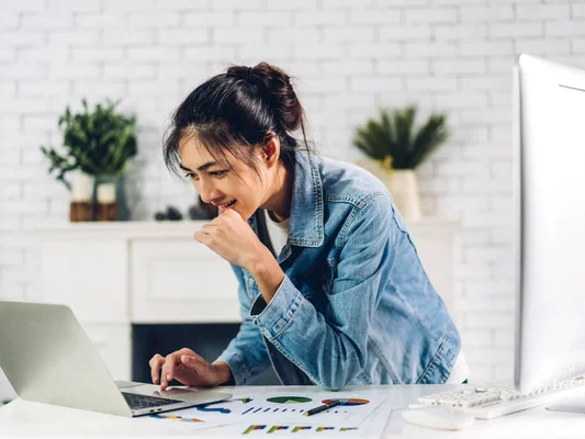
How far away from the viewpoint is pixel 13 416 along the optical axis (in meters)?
1.17

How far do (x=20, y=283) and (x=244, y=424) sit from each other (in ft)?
9.60

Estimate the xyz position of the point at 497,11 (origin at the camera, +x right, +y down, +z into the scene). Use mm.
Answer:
(988, -1002, 3646)

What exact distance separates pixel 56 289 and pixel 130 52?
1206mm

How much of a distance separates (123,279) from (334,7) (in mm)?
1643

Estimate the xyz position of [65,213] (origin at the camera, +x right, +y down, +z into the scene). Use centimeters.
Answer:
(-111, -3, 368)

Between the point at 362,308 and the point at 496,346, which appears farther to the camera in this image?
the point at 496,346

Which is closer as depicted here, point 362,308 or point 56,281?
point 362,308

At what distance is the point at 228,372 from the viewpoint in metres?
1.53

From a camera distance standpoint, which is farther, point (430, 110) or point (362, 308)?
point (430, 110)

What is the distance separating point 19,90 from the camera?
146 inches

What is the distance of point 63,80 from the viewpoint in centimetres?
369

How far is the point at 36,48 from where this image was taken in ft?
12.1

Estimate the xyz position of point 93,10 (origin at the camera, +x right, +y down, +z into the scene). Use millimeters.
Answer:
(-976, -1027, 3689)

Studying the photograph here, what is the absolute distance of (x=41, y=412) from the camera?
3.93 ft

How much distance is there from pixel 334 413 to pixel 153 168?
2680 millimetres

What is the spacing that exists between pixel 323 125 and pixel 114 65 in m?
1.07

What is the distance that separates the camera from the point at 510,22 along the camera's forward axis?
12.0 ft

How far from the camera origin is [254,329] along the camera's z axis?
1.63m

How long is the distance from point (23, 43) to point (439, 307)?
2848 millimetres

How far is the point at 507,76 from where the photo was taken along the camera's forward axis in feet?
12.0
